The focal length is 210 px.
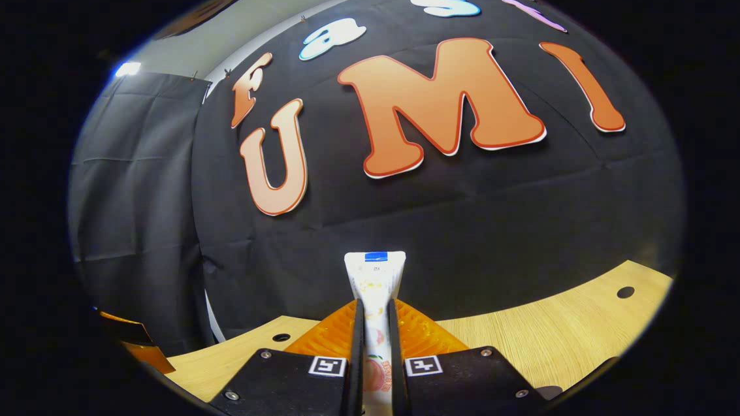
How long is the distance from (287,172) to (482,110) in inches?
17.90

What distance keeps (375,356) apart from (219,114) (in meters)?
0.926

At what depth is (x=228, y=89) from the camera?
1.905ft

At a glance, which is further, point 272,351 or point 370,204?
point 370,204

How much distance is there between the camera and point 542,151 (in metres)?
0.267

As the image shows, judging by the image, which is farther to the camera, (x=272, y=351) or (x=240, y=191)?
(x=240, y=191)

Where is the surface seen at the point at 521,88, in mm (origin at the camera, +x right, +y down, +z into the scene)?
(291, -266, 258)

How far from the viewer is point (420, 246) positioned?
0.370m

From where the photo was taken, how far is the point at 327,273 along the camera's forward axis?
46.3cm

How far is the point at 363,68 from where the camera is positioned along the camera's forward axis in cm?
37.5

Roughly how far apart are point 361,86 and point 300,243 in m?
0.437

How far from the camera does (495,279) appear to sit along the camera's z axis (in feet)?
1.042

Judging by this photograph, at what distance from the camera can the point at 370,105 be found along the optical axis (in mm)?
382

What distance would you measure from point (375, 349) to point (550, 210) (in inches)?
14.78

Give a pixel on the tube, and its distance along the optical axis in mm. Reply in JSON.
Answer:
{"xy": [375, 298], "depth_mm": 131}

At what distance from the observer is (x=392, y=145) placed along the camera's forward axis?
37.4 cm

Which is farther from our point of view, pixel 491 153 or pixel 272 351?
pixel 491 153

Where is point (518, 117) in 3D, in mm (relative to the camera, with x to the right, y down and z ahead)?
(267, -189, 275)
